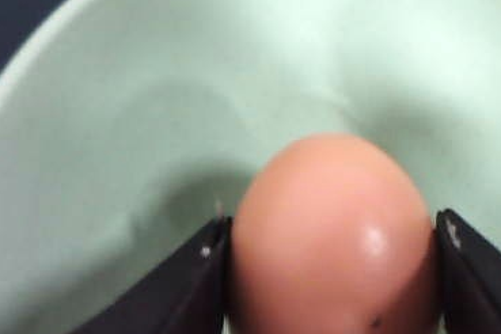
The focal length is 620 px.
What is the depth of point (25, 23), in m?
0.166
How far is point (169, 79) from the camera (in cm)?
12.7
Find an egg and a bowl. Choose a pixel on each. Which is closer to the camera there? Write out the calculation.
Egg: at (331, 274), depth: about 10.0 cm
Bowl: at (417, 25), depth: about 13.4 cm
Comparison: 10.0 < 13.4
Answer: egg
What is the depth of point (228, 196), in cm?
15.2
